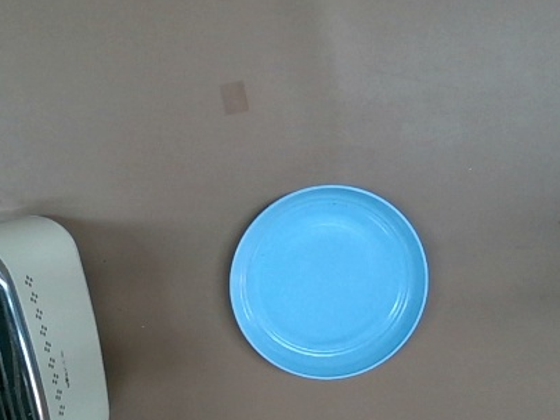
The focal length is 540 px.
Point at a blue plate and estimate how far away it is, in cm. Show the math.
Pixel: (328, 283)
Edge pixels: (258, 352), (398, 212)
Apparent size = sqrt((398 - 258)**2 + (352 - 212)**2) = 198 px
Actual size ~ 19.8 cm
Depth = focal length * actual size / apparent size = 540 * 19.8 / 198 = 54.0 cm
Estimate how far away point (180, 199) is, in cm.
54.0
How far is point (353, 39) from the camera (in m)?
0.52
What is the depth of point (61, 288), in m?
0.46
